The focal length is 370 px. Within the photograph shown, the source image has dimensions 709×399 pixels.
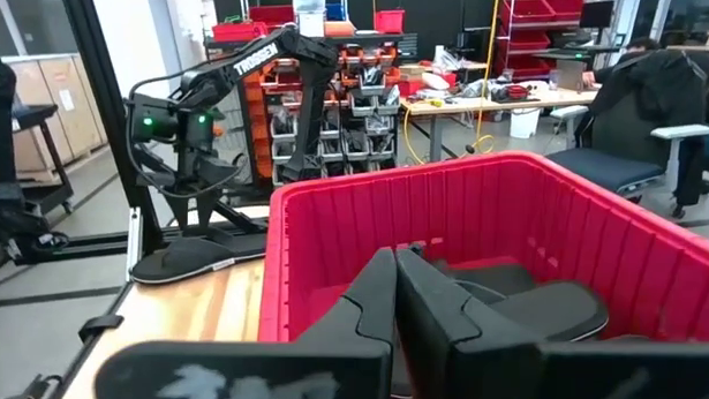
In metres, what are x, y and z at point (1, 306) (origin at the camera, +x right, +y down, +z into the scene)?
(-1.892, 0.571, 1.983)

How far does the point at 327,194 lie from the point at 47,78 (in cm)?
414.3

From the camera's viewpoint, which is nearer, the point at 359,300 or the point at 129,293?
the point at 359,300

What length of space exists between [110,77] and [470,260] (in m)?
0.76

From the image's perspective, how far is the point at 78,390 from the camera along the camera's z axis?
507mm

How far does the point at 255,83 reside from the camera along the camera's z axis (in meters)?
2.57

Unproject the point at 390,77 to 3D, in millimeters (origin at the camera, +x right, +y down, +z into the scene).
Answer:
(229, -783, 2400)

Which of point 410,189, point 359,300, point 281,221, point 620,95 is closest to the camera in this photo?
point 359,300

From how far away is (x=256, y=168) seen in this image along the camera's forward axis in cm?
292.0

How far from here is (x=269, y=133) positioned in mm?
2735

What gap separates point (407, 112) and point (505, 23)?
3.07 m

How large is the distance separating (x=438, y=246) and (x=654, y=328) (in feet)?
1.08

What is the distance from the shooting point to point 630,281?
437 mm

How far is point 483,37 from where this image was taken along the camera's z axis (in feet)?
14.62

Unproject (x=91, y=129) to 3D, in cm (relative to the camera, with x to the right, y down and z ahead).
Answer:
(-277.4, -73.5, 390.2)

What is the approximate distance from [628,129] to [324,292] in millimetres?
2300

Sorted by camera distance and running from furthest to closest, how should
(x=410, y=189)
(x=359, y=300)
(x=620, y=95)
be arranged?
(x=620, y=95) → (x=410, y=189) → (x=359, y=300)

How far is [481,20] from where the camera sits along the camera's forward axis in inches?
174.33

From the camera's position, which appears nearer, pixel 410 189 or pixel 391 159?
pixel 410 189

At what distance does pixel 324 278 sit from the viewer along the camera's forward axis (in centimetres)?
66.9

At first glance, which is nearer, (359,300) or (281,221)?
(359,300)

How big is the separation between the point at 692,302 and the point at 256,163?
109.44 inches

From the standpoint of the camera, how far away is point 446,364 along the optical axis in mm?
61
